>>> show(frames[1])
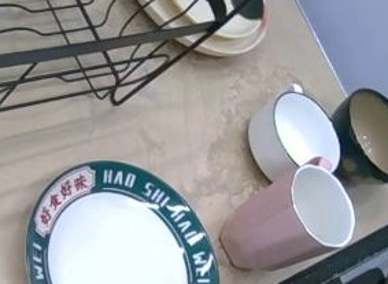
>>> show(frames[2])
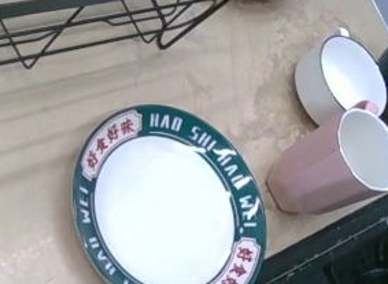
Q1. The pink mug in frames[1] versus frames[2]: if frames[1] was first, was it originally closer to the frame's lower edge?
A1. yes

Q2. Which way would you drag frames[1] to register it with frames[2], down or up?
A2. up

